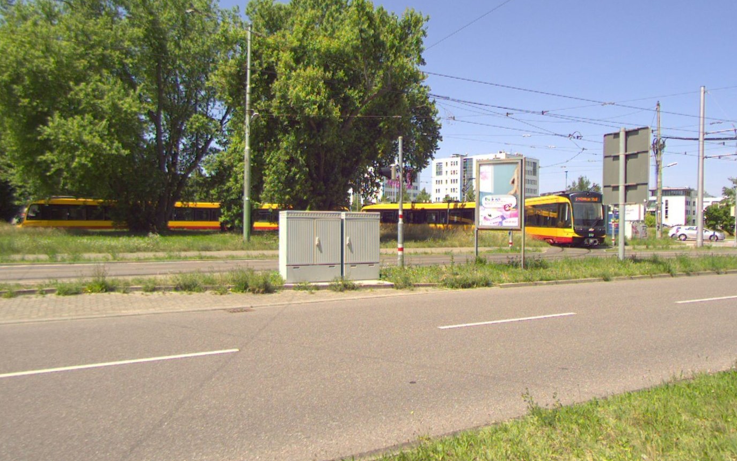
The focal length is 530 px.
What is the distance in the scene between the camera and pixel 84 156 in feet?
96.7

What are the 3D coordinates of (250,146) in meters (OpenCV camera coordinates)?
(-6.45, -4.38, 28.81)

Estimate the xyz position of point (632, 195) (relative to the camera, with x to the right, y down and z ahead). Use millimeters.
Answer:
(8697, -1101, 17350)

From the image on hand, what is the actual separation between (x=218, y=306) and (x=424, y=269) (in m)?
5.92

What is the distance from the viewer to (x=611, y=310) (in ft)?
29.6

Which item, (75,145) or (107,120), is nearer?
(75,145)

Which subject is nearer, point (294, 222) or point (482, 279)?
point (294, 222)

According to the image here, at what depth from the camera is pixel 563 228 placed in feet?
107

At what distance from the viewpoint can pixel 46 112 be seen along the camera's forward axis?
32888 millimetres

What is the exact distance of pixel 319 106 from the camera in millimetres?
25936

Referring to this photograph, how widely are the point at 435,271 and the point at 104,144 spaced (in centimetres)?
2341

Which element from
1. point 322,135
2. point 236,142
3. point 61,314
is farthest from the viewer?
point 236,142

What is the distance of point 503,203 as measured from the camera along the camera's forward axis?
15034 millimetres

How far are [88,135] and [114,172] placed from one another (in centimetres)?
745

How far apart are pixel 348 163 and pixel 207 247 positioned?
12960 mm

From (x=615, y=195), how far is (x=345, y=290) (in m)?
11.0

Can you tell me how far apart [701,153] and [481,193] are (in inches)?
1047

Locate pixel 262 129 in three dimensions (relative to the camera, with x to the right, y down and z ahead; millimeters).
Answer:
(-6217, -5687, 30754)

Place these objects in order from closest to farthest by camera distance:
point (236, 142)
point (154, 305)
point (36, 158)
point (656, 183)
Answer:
point (154, 305) < point (236, 142) < point (36, 158) < point (656, 183)

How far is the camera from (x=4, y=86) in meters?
31.8

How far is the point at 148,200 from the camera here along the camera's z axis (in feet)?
125

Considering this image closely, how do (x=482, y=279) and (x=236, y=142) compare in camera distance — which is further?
(x=236, y=142)

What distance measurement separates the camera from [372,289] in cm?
1167
